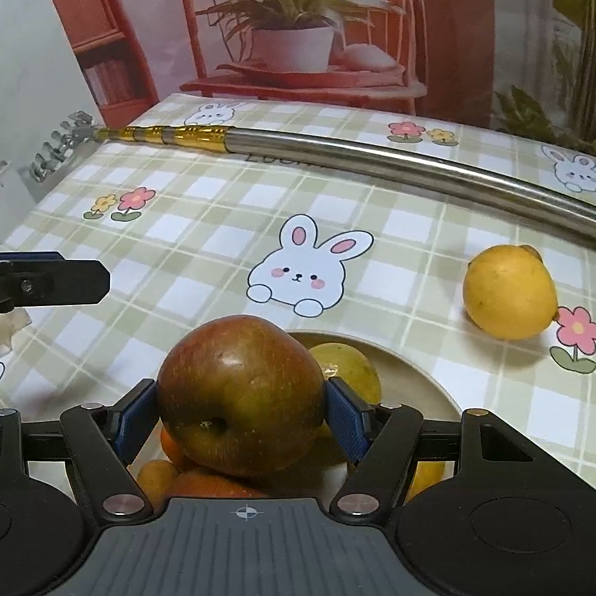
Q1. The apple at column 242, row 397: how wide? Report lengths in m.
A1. ~0.053 m

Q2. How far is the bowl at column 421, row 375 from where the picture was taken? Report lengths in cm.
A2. ~19.1 cm

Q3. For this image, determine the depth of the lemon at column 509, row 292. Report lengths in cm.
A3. ~19.2 cm

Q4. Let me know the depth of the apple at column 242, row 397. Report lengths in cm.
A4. ~11.1 cm

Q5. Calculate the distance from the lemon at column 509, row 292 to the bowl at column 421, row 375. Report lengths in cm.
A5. ~7.3 cm

